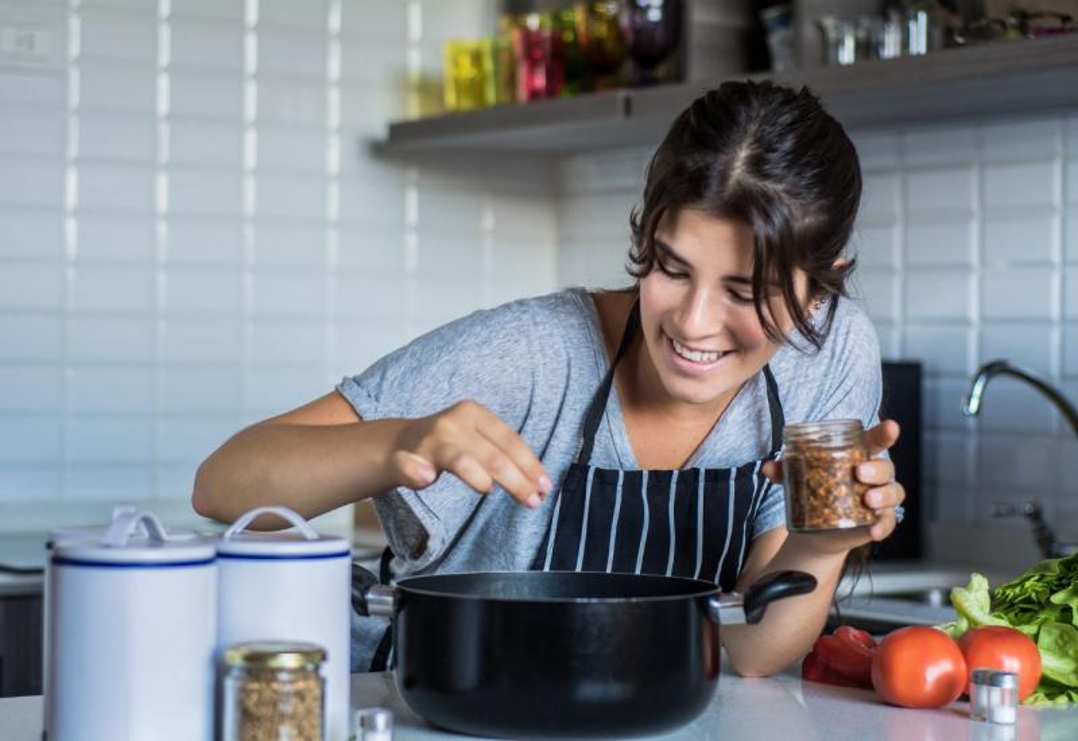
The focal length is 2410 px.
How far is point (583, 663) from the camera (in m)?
1.716
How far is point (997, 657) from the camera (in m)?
1.939
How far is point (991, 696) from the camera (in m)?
1.834
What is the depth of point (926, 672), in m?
1.919
